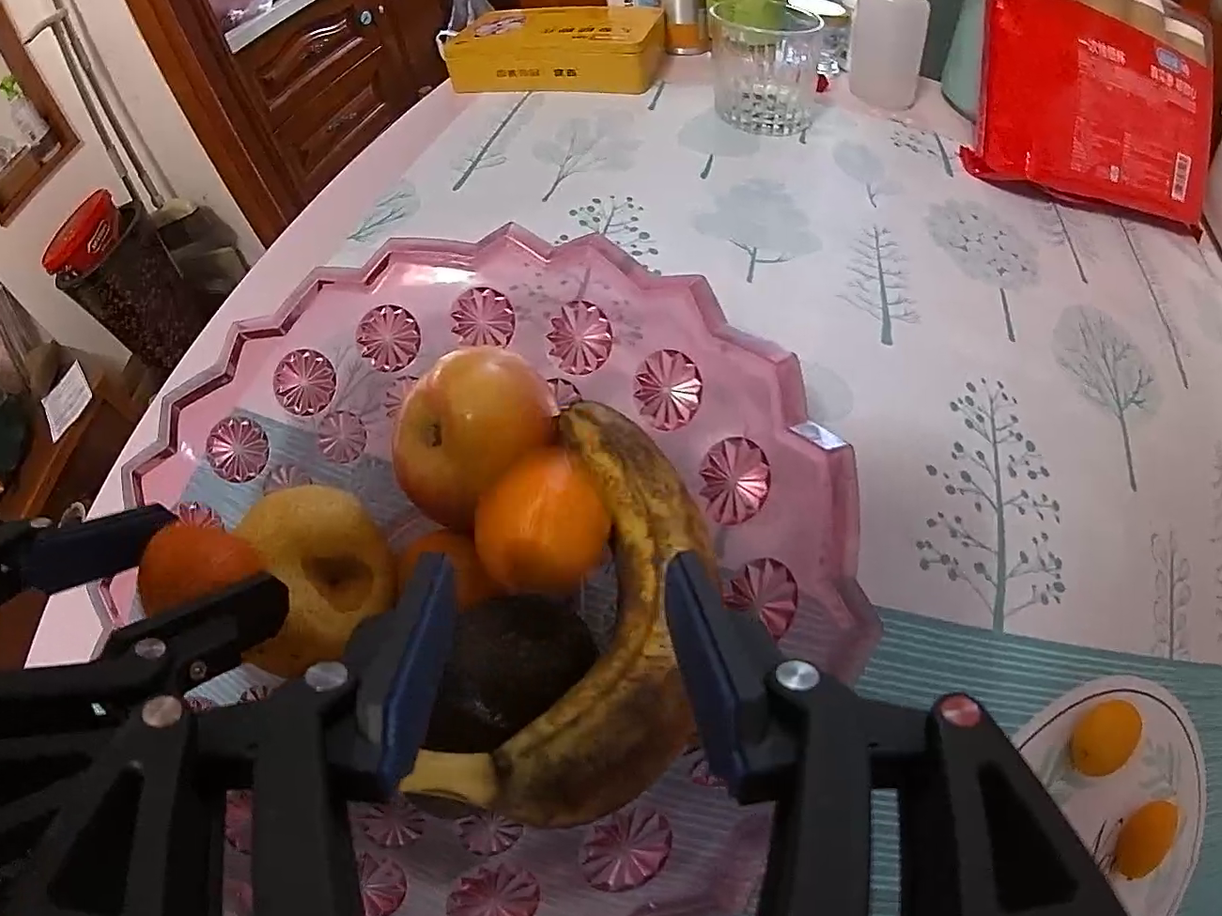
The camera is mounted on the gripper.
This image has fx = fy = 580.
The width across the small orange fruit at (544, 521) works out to 4.2 cm.
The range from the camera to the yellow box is 40.1 cm.
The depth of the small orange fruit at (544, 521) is 16.1 cm.
